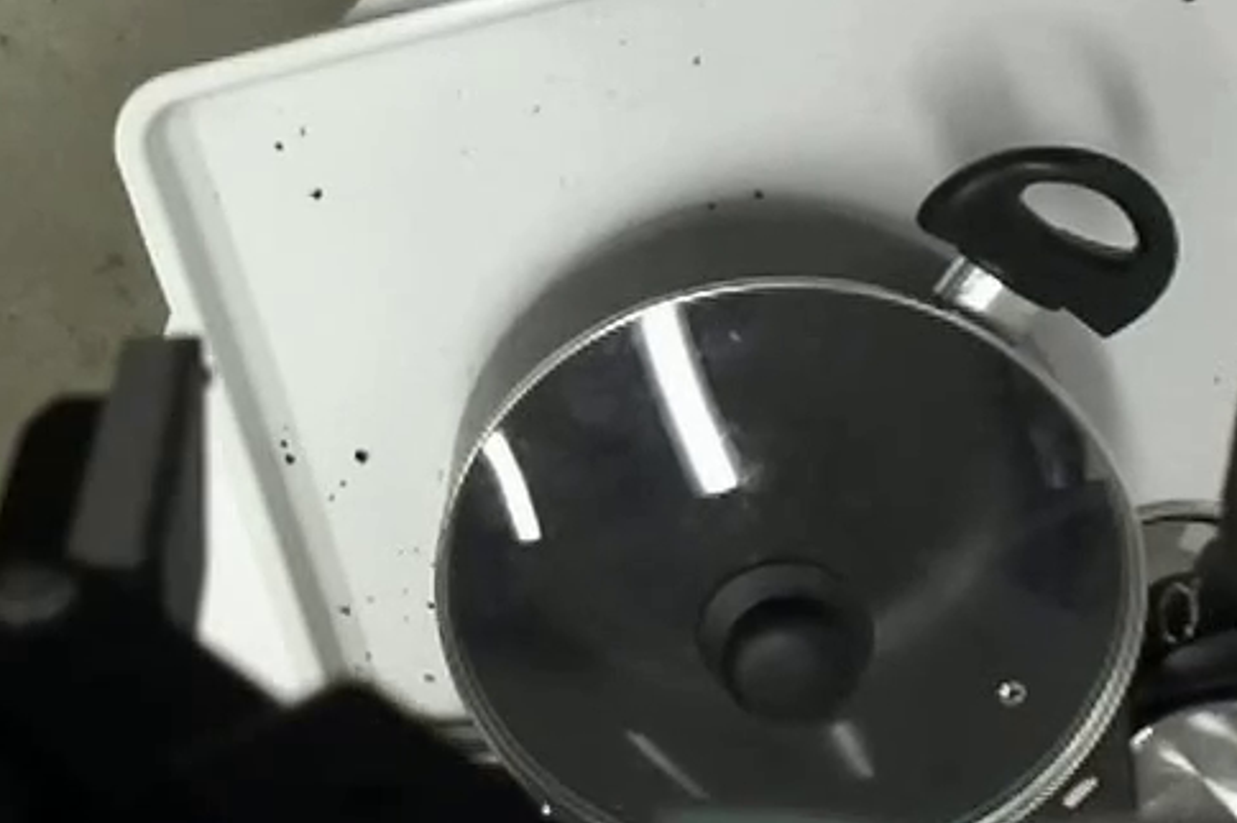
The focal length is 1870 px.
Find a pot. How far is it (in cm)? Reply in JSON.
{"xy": [793, 596], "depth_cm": 64.3}
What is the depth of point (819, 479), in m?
0.676
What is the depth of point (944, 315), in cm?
63.3
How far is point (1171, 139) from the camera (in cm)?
71.9
